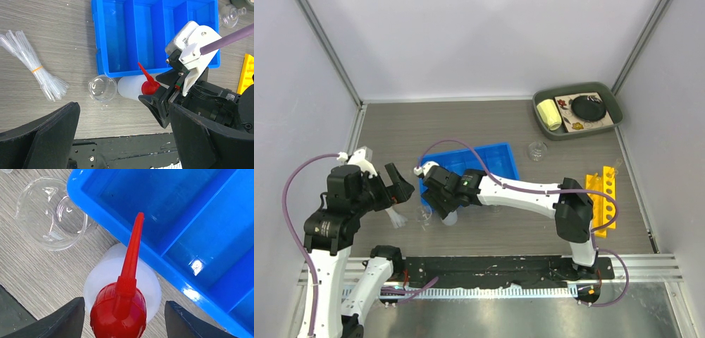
Gripper pointing at the white squeeze bottle at pixel (100, 284) with under 30 millimetres of offset from its axis?
Options: No | Yes
Answer:
Yes
Estimate the camera's range to the red nozzle at pixel (117, 316).
Options: 74 millimetres | 110 millimetres | 50 millimetres
Answer:
110 millimetres
How far must you still advance to be level with the white squeeze bottle at pixel (100, 284)?
Answer:
9 millimetres.
